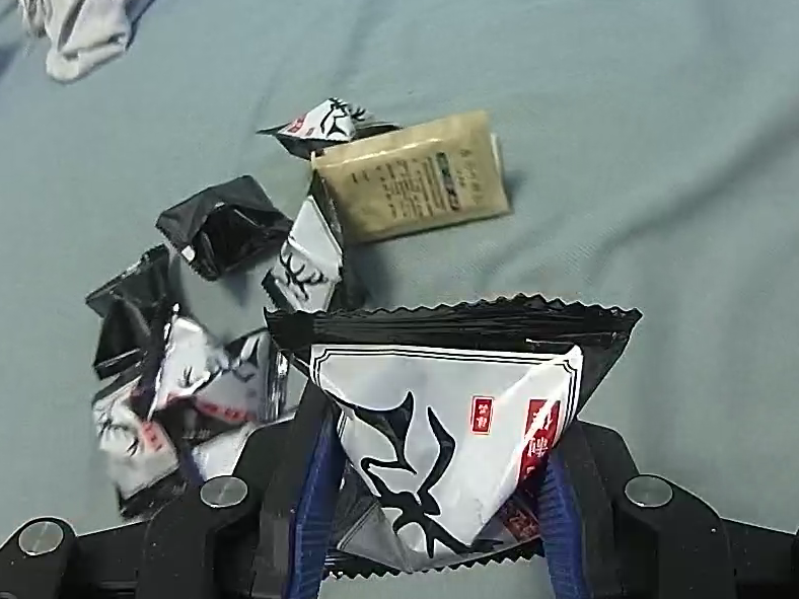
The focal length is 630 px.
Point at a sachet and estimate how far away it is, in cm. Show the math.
Position in the image: (413, 178)
Edges: (328, 196), (502, 160)
Apparent size = √((502 - 328)² + (196 - 160)²) = 178 px
Real size ≈ 7.5 cm
Depth = focal length × real size / apparent size = 630 × 7.5 / 178 = 26.5 cm
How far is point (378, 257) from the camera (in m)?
0.279
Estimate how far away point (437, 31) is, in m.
0.357
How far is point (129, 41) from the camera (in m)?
0.483
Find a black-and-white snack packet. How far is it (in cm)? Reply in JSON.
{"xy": [449, 421], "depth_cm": 9.0}
